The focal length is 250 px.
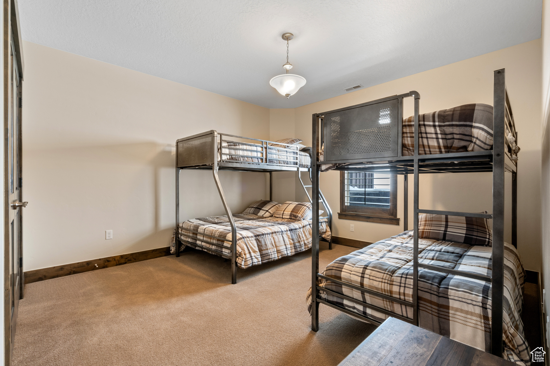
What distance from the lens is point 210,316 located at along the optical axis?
1940mm

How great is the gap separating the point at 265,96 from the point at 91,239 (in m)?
3.18

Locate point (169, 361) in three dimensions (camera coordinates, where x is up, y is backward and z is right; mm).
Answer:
(-1025, -1455, -606)

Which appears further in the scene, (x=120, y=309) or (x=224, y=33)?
(x=224, y=33)

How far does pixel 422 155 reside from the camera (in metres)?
1.30

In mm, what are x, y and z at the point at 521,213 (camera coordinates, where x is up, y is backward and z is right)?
(-317, -2629, 2552)

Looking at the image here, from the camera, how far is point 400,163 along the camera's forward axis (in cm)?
158

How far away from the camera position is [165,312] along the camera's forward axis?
200 cm

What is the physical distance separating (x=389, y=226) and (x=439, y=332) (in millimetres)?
2525

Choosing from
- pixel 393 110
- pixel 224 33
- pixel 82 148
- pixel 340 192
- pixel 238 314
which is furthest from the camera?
pixel 340 192

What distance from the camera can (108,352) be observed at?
153cm

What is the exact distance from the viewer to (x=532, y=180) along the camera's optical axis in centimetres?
256

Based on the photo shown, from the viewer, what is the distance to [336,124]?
1.63m

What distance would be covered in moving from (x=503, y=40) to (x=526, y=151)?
3.80 ft

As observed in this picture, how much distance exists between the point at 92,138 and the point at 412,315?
351cm

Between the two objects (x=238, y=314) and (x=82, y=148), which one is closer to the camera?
(x=238, y=314)

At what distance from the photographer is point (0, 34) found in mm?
970

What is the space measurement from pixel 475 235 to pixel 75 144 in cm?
415

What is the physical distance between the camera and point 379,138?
1432 mm

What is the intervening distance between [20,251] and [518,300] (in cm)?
382

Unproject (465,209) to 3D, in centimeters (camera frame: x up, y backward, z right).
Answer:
(-31, -295, 221)

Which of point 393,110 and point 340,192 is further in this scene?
point 340,192

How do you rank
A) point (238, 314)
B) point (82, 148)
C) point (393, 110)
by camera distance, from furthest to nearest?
point (82, 148)
point (238, 314)
point (393, 110)
